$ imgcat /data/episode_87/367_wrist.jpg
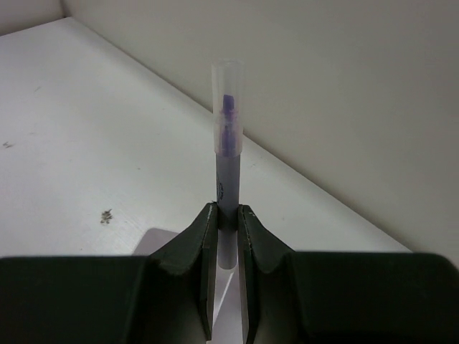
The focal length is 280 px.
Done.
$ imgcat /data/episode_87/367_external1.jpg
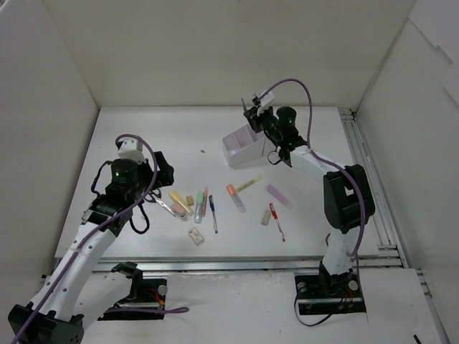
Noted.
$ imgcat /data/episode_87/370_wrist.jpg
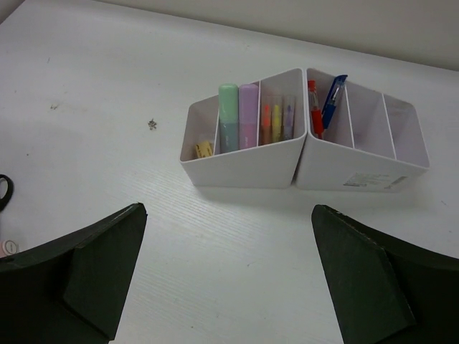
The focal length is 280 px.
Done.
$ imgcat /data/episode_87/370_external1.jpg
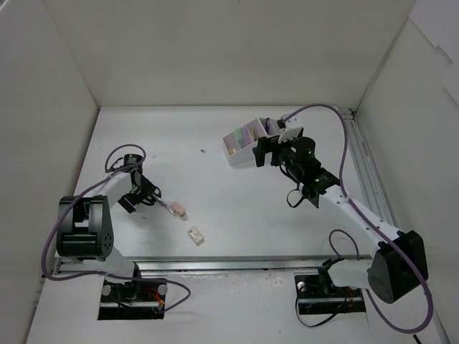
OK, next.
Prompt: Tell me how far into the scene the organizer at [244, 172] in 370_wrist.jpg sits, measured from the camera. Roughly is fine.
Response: 350 mm.

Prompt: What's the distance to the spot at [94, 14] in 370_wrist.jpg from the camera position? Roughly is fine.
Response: 617 mm.

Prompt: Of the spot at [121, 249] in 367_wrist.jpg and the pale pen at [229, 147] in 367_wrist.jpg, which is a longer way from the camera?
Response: The spot at [121, 249] in 367_wrist.jpg.

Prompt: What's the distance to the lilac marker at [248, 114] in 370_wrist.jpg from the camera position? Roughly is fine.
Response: 337 mm.

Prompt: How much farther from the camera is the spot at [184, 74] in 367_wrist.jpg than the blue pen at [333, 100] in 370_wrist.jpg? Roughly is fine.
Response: 186 mm.

